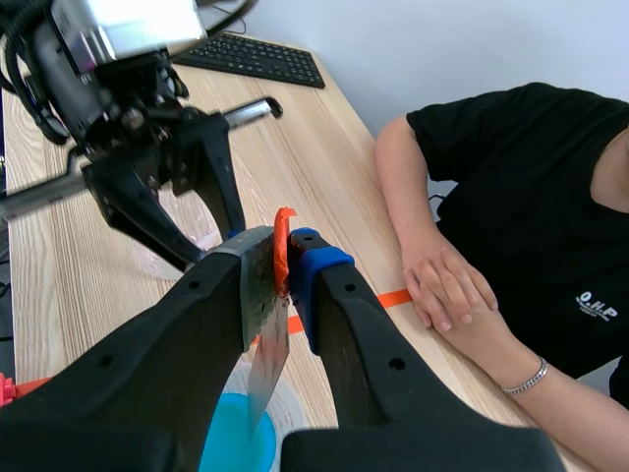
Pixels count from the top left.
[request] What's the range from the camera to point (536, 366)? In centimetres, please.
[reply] It's 48.2 centimetres away.
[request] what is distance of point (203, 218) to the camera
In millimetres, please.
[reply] Point (203, 218) sits about 481 millimetres away.
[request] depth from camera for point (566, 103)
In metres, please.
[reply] About 0.553 metres from the camera.
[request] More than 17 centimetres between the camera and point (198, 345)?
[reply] No
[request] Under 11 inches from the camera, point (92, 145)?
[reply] Yes
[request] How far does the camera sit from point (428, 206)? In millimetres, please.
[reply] Close to 613 millimetres.
